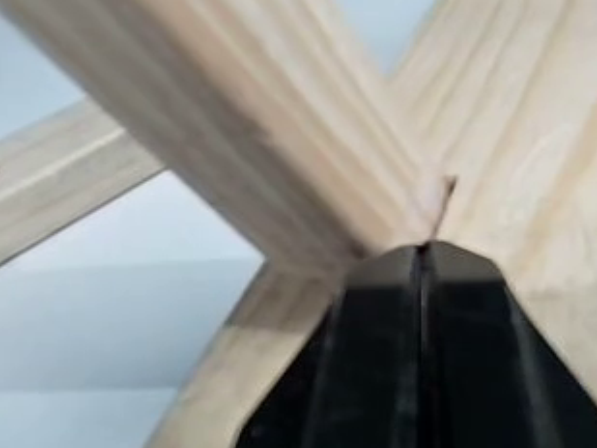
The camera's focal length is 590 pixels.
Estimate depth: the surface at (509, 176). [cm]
12cm.
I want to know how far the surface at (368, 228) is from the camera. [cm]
10cm.
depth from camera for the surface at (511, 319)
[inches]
3in.
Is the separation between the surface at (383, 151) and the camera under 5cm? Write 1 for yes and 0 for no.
0
